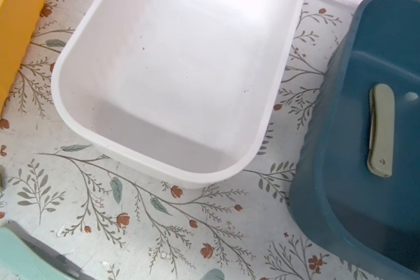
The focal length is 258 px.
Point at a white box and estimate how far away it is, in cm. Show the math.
Position in the image: (66, 79)
Endpoints: (80, 22), (280, 83)
Span in pixels = sqrt((280 - 80)^2 + (83 - 22)^2) = 209 px
True span ≈ 16.6 cm
Distance = focal length * true span / span in pixels = 258 * 16.6 / 209 = 20.5 cm
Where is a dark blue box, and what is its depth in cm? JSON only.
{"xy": [312, 186], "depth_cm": 18.3}
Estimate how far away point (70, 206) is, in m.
0.228
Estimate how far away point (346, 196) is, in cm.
24.7
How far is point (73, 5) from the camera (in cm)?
29.6
